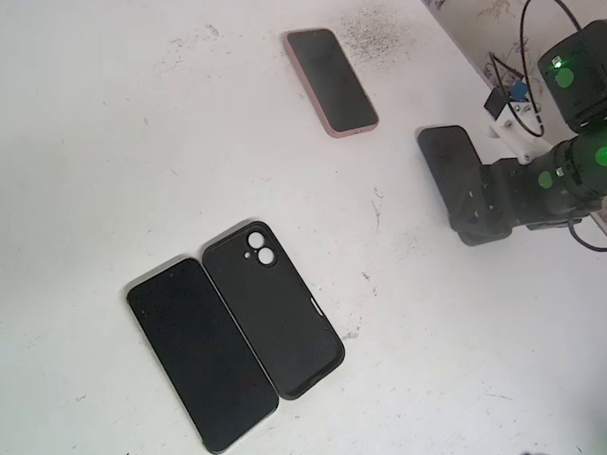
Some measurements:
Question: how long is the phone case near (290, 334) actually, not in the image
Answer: about 15.1 centimeters

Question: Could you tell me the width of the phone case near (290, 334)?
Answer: about 7.4 centimeters

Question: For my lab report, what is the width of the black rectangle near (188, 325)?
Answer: about 6.8 centimeters

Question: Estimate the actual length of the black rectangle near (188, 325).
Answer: about 14.4 centimeters

